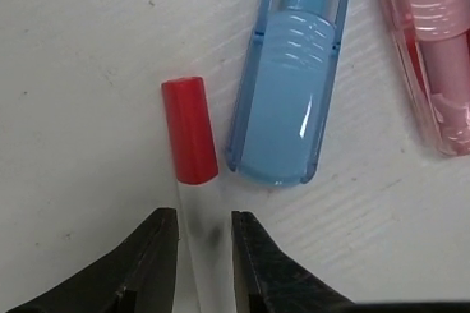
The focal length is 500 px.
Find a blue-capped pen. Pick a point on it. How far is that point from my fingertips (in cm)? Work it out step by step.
Where the fingertips would meet: pixel (202, 220), depth ≈ 14.9 cm
Blue-capped pen: pixel (285, 93), depth ≈ 13.8 cm
Ahead = object depth − fingertip depth = 13.8 − 14.9 = -1.1 cm
Right of the fingertips ≈ 2.3 cm
Down from the fingertips ≈ -3.6 cm
Total distance = √(ahead² + right² + down²) = √((-1.1)² + 2.3² + (-3.6)²) = 4.4 cm
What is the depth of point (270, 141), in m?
0.14
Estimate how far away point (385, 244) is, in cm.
16.4
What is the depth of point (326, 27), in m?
0.14
